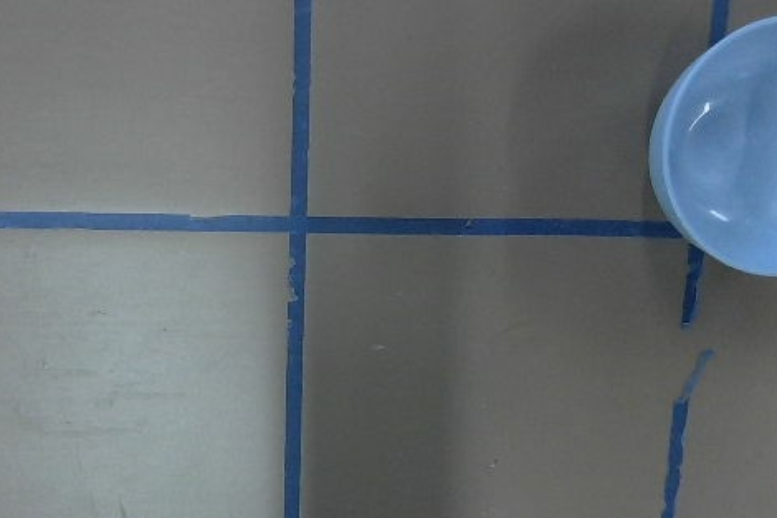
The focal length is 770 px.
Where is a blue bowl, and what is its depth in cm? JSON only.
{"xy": [733, 124], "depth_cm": 44.7}
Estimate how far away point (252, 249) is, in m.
0.458
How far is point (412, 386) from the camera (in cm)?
47.3
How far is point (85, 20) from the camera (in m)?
0.436
